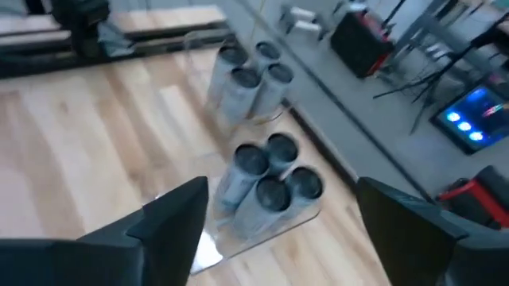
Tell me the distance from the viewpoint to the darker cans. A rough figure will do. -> 36 cm
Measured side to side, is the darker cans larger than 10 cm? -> No
